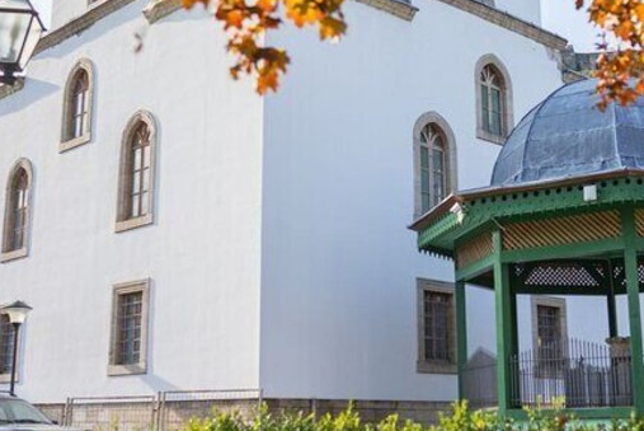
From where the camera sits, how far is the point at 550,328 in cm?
2246

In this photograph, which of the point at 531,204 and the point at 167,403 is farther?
the point at 167,403

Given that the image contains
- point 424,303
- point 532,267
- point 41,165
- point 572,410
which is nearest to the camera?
point 572,410

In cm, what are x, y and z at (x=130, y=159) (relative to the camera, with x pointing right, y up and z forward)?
(-409, 120, 2204)

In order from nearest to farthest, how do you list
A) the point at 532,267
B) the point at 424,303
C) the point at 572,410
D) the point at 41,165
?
the point at 572,410 < the point at 532,267 < the point at 424,303 < the point at 41,165

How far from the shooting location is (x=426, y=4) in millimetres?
21908

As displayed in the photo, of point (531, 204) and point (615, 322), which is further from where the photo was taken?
point (615, 322)

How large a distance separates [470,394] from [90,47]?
12.9 m

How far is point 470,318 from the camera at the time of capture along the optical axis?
20.7 meters

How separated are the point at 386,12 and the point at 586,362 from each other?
32.2 feet

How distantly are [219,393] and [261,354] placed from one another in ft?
3.98

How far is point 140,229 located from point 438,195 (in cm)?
618

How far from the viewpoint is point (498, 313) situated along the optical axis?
14.1 metres

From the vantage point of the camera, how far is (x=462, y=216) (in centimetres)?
1428

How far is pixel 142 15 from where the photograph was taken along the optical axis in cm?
2227

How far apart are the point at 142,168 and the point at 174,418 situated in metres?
5.48

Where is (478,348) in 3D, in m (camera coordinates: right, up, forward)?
(3.14, -2.68, 20.69)

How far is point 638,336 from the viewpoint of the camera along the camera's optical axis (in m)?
12.8

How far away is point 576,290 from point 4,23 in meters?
11.7

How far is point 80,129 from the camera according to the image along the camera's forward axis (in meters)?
24.1

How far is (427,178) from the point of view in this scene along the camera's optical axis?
2118 centimetres

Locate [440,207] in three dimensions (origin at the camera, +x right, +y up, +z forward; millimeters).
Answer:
(1743, 113, 15098)

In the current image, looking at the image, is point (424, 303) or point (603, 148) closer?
point (603, 148)
